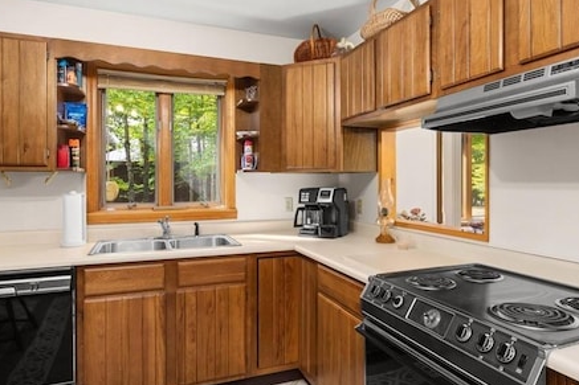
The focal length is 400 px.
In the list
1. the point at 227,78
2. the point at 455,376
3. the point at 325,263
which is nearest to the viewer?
the point at 455,376

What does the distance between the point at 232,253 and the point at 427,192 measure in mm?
1264

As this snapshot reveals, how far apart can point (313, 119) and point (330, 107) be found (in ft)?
0.49

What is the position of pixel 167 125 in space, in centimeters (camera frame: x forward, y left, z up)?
(310, 94, 53)

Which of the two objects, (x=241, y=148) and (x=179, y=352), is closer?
(x=179, y=352)

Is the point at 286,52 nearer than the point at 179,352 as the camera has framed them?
No

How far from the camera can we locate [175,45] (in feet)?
9.80

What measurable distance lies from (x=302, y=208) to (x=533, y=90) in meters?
1.98

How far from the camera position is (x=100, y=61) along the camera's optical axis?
2.64 metres

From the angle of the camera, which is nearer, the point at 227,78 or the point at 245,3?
the point at 245,3

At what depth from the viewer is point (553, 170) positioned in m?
1.63

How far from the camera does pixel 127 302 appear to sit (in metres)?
2.27

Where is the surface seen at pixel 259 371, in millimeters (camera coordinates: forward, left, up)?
(2545, 190, -1136)

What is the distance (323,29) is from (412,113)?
137 cm

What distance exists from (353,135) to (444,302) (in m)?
1.60

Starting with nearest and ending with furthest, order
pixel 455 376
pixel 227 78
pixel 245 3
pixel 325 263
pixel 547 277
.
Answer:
pixel 455 376 → pixel 547 277 → pixel 325 263 → pixel 245 3 → pixel 227 78

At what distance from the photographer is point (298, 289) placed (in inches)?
102

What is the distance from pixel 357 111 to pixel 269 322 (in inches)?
57.3

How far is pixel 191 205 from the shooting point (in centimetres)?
319

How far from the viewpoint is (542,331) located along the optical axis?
3.46 feet

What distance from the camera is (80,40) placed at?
2.75 m

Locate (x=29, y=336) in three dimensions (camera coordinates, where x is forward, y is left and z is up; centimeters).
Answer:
(210, 133, -74)

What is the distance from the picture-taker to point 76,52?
2.52 metres
